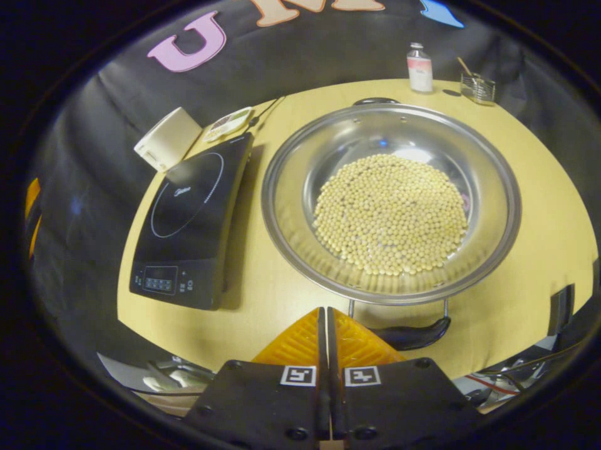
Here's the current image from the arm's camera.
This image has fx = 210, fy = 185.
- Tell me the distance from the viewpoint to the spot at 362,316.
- ~18.5 centimetres
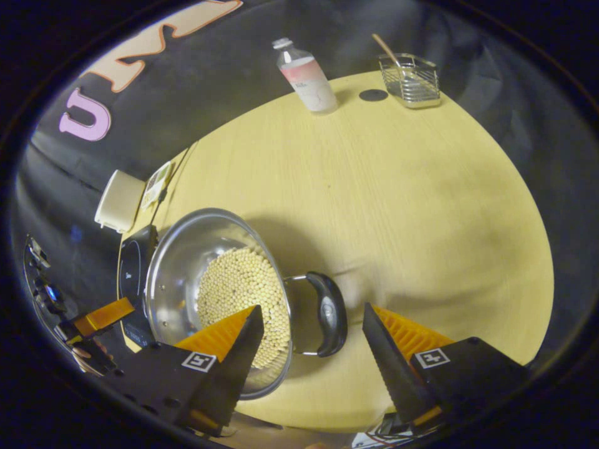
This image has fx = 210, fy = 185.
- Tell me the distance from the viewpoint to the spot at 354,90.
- ~31.6 centimetres
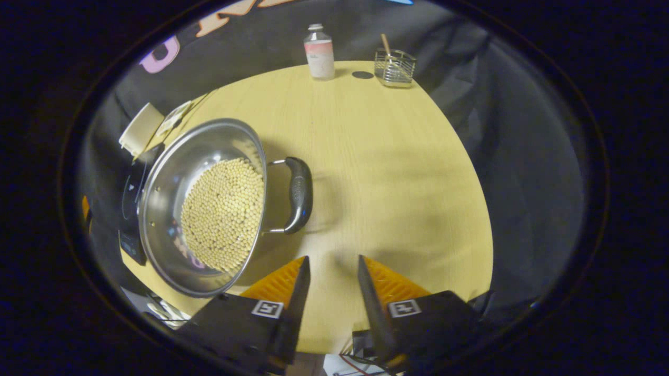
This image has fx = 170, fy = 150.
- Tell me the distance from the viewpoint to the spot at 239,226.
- ~19.9 centimetres
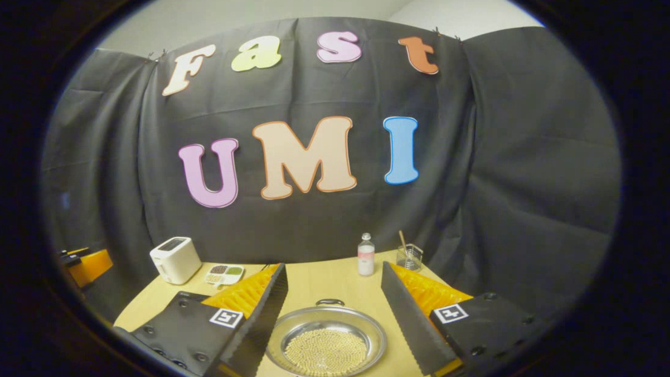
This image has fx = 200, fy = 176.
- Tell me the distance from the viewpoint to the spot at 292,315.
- ~39.2 centimetres
